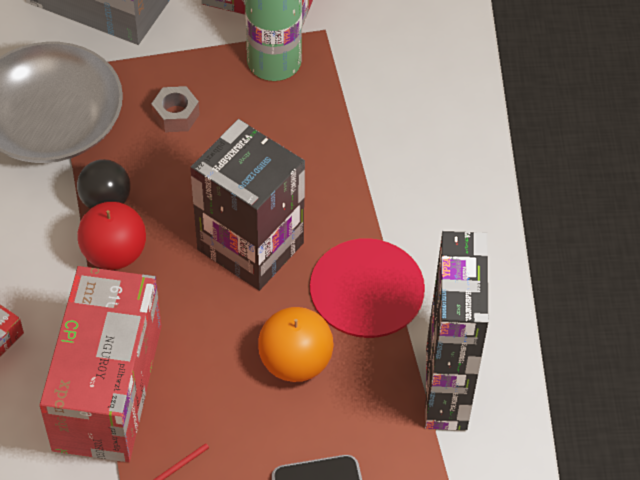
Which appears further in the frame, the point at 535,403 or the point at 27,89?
the point at 27,89

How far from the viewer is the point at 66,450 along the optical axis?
1.370 m

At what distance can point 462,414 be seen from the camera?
1.369 m

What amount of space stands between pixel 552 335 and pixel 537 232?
18.2cm

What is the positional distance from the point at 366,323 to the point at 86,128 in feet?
1.107

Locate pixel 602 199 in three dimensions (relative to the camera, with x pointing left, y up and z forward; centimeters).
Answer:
(-43.6, 6.3, 254.5)

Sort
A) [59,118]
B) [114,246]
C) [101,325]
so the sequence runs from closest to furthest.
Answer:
[101,325] → [114,246] → [59,118]

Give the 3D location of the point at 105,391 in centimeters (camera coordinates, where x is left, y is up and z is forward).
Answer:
(17.1, -12.1, 131.5)

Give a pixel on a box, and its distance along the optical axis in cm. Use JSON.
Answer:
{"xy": [102, 364], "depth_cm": 132.8}

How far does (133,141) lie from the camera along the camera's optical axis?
1558 mm

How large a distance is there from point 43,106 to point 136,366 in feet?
1.137

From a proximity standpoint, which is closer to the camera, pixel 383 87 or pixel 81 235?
pixel 81 235

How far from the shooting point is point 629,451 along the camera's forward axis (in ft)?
7.565

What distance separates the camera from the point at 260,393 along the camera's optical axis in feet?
4.627

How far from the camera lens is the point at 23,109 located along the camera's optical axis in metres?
1.572

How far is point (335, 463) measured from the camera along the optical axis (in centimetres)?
136.5

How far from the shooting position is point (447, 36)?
1.640 metres

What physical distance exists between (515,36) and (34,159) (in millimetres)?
1381
